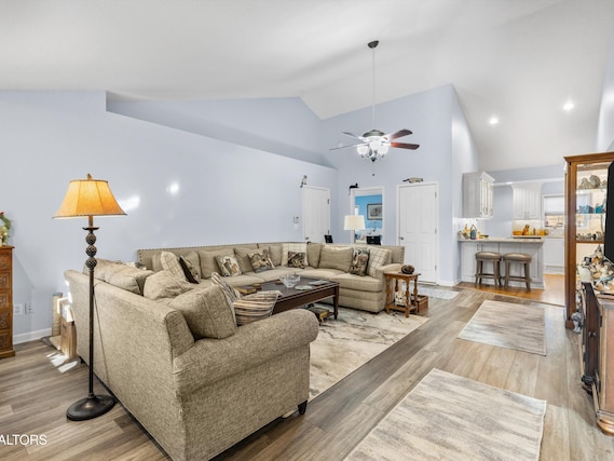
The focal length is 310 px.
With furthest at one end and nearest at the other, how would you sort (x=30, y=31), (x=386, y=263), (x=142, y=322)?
(x=386, y=263) → (x=30, y=31) → (x=142, y=322)

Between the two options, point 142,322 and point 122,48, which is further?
point 122,48

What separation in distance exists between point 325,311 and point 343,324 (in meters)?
0.36

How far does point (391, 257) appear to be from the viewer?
4.88 m

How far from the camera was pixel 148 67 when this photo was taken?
3283 mm

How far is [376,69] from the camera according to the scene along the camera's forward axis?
6.19 m

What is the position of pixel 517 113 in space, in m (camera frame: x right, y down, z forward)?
(4.60, -2.56, 6.99)

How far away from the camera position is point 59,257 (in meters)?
3.50

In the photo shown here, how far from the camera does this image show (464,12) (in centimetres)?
438

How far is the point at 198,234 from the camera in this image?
197 inches

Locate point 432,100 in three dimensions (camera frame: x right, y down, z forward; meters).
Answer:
(2.65, -2.75, 6.69)

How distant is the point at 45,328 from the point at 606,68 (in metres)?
8.56

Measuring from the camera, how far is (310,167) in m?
7.33

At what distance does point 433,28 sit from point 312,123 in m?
3.79

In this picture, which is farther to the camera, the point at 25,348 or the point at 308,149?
the point at 308,149

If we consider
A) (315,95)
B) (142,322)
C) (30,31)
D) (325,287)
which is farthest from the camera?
(315,95)

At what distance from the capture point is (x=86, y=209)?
1996mm

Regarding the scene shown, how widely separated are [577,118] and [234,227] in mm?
7520

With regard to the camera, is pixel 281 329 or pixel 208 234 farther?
pixel 208 234

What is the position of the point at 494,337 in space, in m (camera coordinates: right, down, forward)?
(2.14, 1.22, 3.63)

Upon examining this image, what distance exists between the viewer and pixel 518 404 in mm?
2285

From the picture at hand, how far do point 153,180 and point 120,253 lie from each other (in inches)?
43.9

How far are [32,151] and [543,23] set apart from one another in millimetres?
7164
